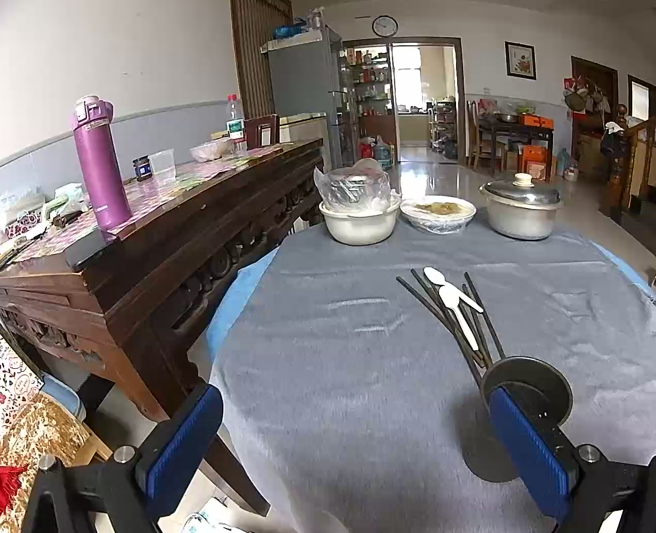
point (309, 477) observed depth - 260 mm
point (454, 97) observed depth - 4192 mm
point (206, 91) observed depth - 1933 mm
point (526, 502) observed depth - 186 mm
